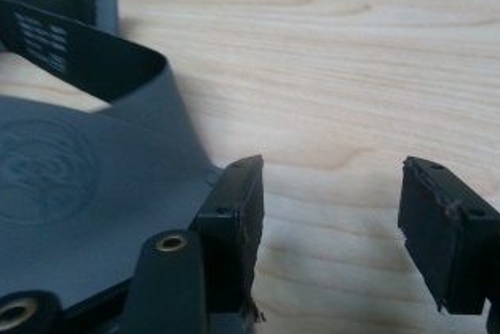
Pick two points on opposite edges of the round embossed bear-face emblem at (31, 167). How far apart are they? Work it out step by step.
Actual span ≈ 2.5 cm
Edges: (31, 120), (31, 222)
Span in pixels = 222 - 120 = 102 px
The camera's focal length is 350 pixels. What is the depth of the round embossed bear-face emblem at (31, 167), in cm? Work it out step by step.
Depth = focal length · actual span / span in pixels = 350 · 2.5 / 102 = 8.6 cm
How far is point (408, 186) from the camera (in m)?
0.10
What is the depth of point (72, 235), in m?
0.09
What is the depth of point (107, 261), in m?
0.10
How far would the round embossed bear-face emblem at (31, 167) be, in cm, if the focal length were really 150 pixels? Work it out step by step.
Depth = focal length · actual span / span in pixels = 150 · 2.5 / 102 = 3.7 cm
